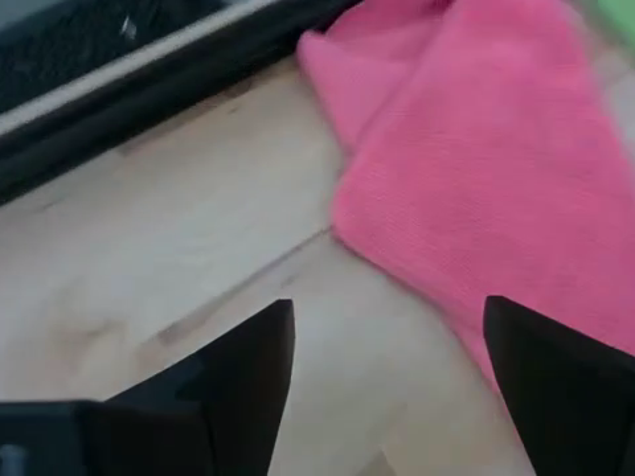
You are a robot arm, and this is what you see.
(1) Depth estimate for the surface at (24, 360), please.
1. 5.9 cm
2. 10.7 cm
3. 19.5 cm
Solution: 3.
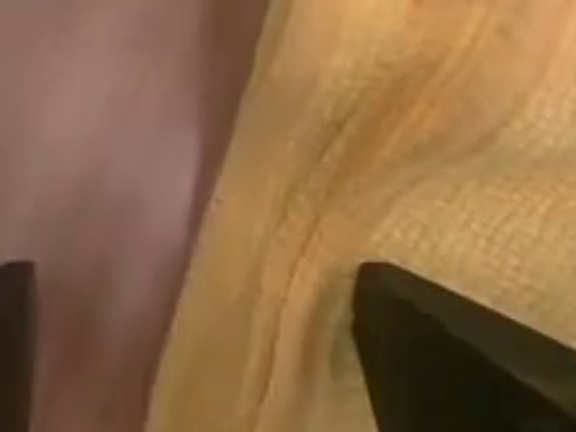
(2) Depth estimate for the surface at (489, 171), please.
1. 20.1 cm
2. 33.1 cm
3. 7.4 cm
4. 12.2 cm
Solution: 4.
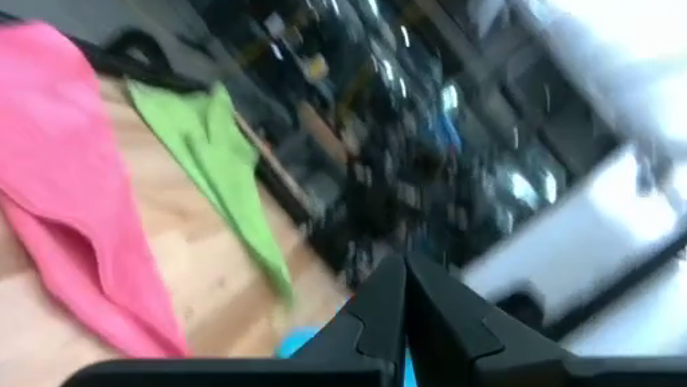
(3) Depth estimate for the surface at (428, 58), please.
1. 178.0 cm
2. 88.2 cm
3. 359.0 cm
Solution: 3.
